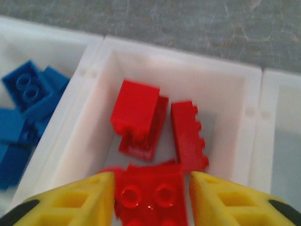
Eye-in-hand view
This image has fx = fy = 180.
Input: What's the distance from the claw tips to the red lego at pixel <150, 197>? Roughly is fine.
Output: Around 1 cm.
